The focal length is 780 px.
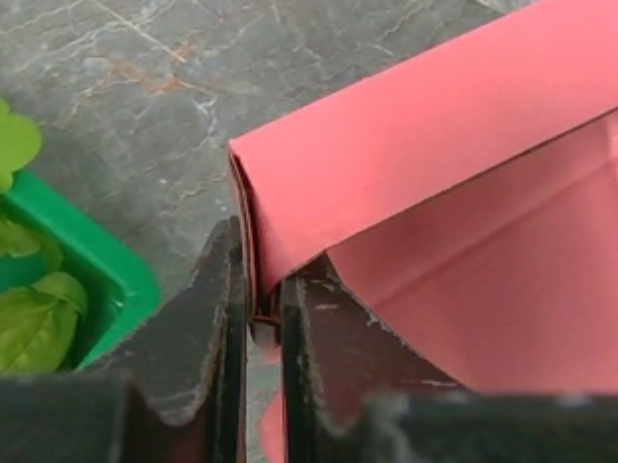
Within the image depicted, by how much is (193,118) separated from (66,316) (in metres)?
0.106

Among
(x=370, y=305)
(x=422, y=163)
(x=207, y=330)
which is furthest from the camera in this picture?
(x=370, y=305)

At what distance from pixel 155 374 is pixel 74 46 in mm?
298

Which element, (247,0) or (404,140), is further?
(247,0)

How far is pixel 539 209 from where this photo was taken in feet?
0.624

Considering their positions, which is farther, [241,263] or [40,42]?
[40,42]

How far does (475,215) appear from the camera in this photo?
18.8cm

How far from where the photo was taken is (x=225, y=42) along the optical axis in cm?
35.3

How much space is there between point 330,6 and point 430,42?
0.050m

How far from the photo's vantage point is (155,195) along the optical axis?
1.108 ft

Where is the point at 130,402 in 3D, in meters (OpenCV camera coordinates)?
(-0.008, 0.008, 0.037)

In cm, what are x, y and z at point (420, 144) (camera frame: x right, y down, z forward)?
(1.6, -1.3, 11.5)

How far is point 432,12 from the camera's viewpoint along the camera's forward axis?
0.366 metres

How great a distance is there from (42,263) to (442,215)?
196 mm

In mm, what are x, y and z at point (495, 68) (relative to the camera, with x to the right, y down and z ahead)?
(29, -25, 120)

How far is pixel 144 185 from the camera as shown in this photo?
13.31 inches

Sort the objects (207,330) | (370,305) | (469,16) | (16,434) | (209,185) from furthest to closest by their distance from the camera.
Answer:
(469,16) → (209,185) → (370,305) → (207,330) → (16,434)

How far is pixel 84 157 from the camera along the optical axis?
33.7 cm

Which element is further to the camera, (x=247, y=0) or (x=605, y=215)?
(x=247, y=0)

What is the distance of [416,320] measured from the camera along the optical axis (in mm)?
186

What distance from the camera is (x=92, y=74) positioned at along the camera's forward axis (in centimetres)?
34.4

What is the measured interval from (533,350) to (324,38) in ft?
0.693
